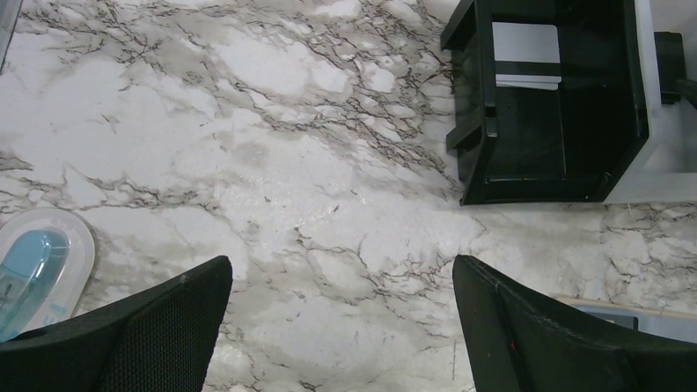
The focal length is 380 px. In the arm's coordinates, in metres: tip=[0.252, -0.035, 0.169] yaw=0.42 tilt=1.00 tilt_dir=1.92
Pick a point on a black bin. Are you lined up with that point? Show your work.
Black bin: pixel (547, 144)
Going straight down, the gripper lands at: (328, 263)
Error right in the image ≈ 0.192 m
Error up in the image ≈ 0.104 m
Image right, in the arm's axes = (cos(yaw), sin(yaw)) = (cos(0.42), sin(0.42)) = (0.913, 0.408)
Image up, in the arm's axes = (-sin(yaw), cos(yaw)) = (-0.408, 0.913)
Move = error right · image right + error up · image up = 0.192 · (0.913, 0.408) + 0.104 · (-0.408, 0.913) = (0.133, 0.173) m
Target = tip + move = (0.252, -0.035) + (0.133, 0.173) = (0.385, 0.138) m
Length of the move = √(0.133² + 0.173²) = 0.218 m
Lined up (within 0.02 m)? 0.218 ≥ 0.02, so no
